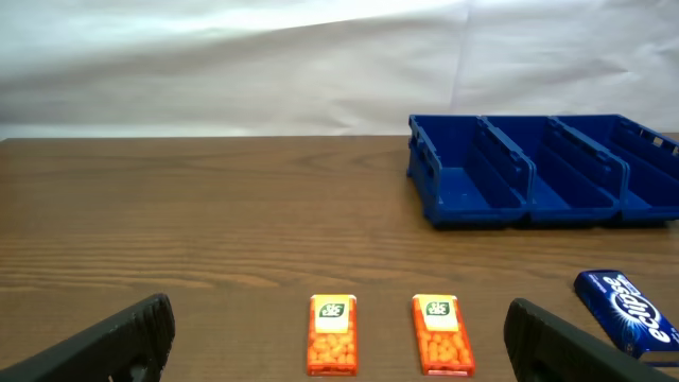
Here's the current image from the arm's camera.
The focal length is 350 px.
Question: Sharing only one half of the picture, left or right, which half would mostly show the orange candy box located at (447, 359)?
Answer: right

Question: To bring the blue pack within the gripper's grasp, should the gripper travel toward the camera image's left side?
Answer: no

